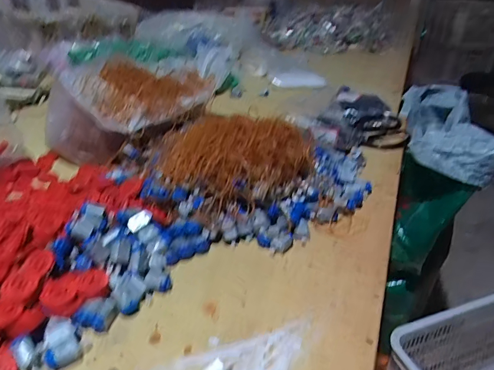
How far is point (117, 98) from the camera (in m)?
0.62
